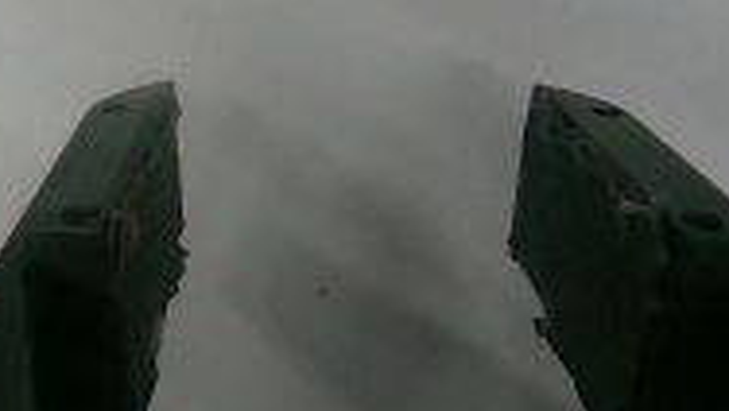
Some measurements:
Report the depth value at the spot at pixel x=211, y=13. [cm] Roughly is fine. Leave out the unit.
13
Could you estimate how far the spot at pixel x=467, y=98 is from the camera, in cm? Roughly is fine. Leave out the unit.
13
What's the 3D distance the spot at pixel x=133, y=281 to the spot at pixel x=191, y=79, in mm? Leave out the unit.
60
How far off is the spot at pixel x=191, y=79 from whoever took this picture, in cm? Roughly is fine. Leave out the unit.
13
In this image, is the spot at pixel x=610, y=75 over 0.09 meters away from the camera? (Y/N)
Y.
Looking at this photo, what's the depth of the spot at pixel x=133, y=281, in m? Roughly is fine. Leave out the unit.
0.08
